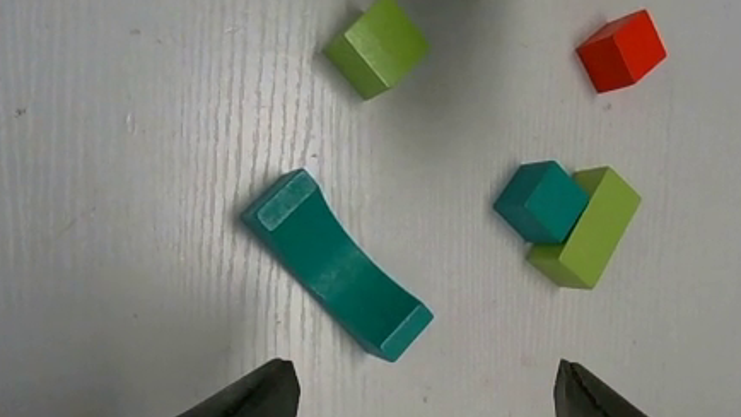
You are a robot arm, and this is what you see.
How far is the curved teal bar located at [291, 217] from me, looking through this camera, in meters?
~0.234 meters
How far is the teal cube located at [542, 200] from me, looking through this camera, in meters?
~0.279 meters
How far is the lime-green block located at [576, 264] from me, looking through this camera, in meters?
~0.290 meters
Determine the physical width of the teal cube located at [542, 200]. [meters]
~0.036 meters
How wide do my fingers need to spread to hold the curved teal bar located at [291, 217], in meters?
~0.025 meters
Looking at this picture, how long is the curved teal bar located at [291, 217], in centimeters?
~7.7 centimeters
